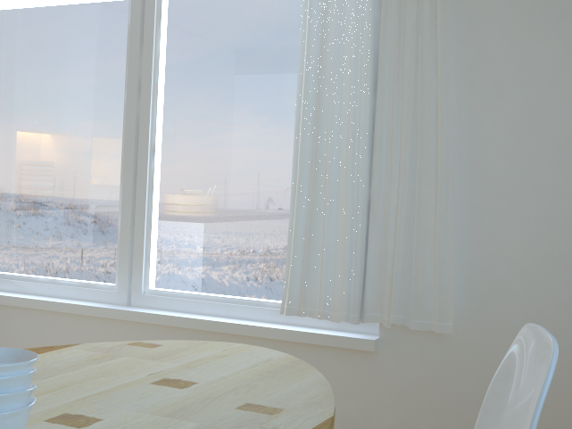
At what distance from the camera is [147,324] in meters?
3.95

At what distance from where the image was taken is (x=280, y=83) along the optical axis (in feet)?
12.1

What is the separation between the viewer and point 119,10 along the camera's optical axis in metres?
4.13

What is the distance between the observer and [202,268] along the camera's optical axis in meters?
3.91

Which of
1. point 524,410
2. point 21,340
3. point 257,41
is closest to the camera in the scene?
point 524,410

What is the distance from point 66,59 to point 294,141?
153 centimetres

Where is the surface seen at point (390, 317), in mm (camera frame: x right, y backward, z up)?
(424, -3227, -417)

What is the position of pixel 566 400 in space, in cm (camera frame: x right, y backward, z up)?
(108, -305, -71)

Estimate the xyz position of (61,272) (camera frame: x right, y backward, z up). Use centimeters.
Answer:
(-119, -432, -30)

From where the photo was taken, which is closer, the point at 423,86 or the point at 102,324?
the point at 423,86

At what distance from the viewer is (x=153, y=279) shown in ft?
13.3

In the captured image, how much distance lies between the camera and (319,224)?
3.41 metres

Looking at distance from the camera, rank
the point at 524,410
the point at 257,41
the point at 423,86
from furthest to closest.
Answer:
the point at 257,41 → the point at 423,86 → the point at 524,410

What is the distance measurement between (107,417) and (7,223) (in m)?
3.18

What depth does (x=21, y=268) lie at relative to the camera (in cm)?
444

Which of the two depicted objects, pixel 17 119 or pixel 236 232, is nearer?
pixel 236 232

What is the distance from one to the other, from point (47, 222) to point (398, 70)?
2.17 m

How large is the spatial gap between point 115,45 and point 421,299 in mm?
2109

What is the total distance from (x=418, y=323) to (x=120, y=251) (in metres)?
1.65

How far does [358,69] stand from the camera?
3.32m

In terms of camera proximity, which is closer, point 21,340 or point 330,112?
point 330,112

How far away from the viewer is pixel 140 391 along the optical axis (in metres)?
1.76

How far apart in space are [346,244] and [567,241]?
884 millimetres
